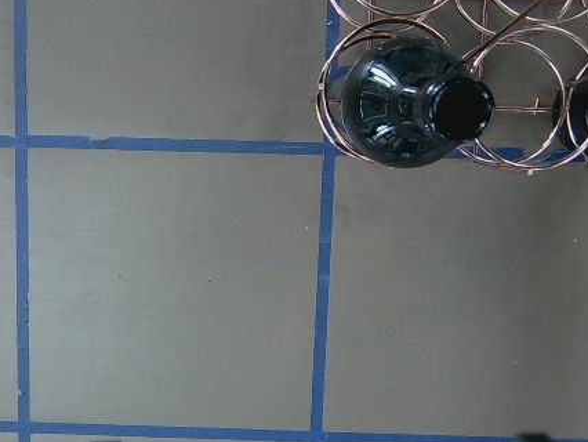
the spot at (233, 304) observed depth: 52.1 cm
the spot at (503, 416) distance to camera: 53.9 cm
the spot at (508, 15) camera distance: 49.7 cm
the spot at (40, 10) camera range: 48.6 cm
